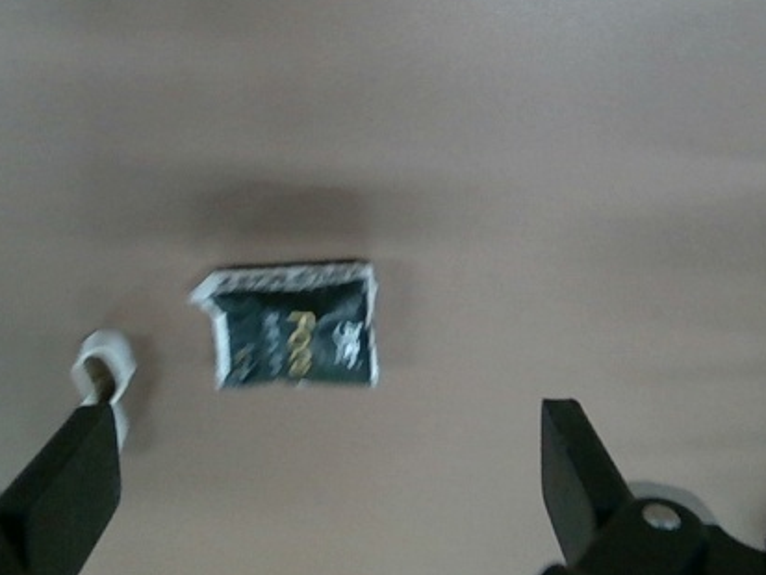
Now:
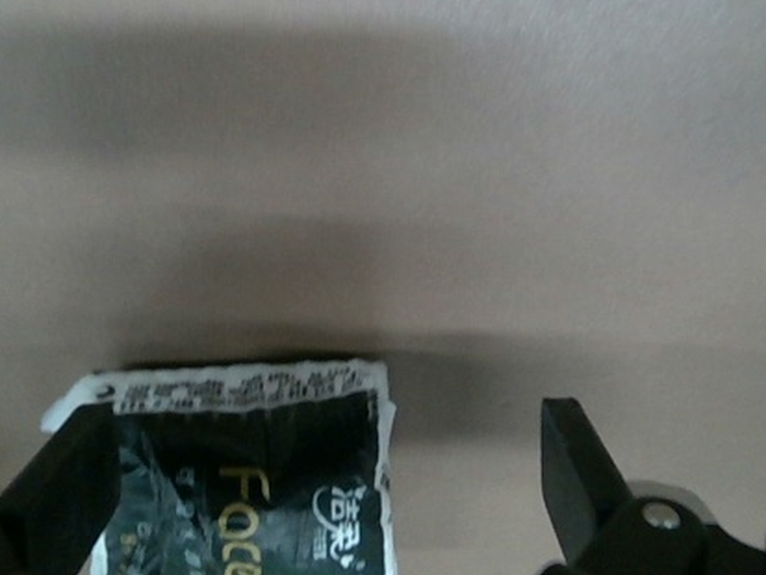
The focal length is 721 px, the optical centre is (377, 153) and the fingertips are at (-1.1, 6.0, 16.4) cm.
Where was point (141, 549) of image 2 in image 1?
[249, 357]
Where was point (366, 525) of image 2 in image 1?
[362, 342]
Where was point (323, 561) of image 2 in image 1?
[340, 362]
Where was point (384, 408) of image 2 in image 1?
[371, 287]
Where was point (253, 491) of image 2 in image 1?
[307, 323]
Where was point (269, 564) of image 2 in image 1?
[313, 363]
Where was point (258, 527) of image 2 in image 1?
[310, 341]
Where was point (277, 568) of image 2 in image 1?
[316, 366]
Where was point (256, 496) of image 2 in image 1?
[309, 325]
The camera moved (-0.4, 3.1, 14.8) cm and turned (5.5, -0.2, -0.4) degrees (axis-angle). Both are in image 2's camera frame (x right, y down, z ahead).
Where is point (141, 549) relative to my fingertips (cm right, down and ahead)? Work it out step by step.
Match in image 1: (249, 357)
Lens distortion: small
Corrected for the turn = (249, 357) rotated by (-5.5, 0.2, 0.4) degrees = (246, 433)
Shift in y = 433 - 549 = -116 px
Pixels from centre = 433 - 153 = 280 px
Depth = (focal length * move down - pixels from centre * move ahead) / shift = (721 * 3.1 - 280 * 14.8) / (-116) = (2235.1 - 4144) / (-116) = -1908.9 / (-116) = 16.5 cm
Right of the camera = (x - centre x) * depth / focal length = (141 - 377) * 16.5 / 721 = -5.4 cm
Down from the camera = (y - centre y) * depth / focal length = (549 - 153) * 16.5 / 721 = 9.1 cm
From the fingertips = (right, down, depth) - fingertips = (-5.4, 9.1, 16.5) - (-1.1, 6.0, 16.4) = (-4.3, 3.1, 0.1) cm
Would the fingertips close on that exact spot? no
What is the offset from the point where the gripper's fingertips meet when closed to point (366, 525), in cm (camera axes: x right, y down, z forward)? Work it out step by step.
Match in image 1: (362, 342)
Lens distortion: small
Corrected for the turn = (362, 342) rotated by (-5.5, 0.2, 0.4) degrees = (362, 418)
Shift in y = 418 - 525 = -107 px
Pixels from centre = 418 - 153 = 265 px
Depth = (focal length * move down - pixels from centre * move ahead) / shift = (721 * 3.1 - 265 * 14.8) / (-107) = (2235.1 - 3922) / (-107) = -1686.9 / (-107) = 15.8 cm
Right of the camera = (x - centre x) * depth / focal length = (366 - 377) * 15.8 / 721 = -0.2 cm
Down from the camera = (y - centre y) * depth / focal length = (525 - 153) * 15.8 / 721 = 8.2 cm
From the fingertips = (right, down, depth) - fingertips = (-0.2, 8.2, 15.8) - (-1.1, 6.0, 16.4) = (0.9, 2.2, -0.6) cm
Would the fingertips close on that exact spot? no
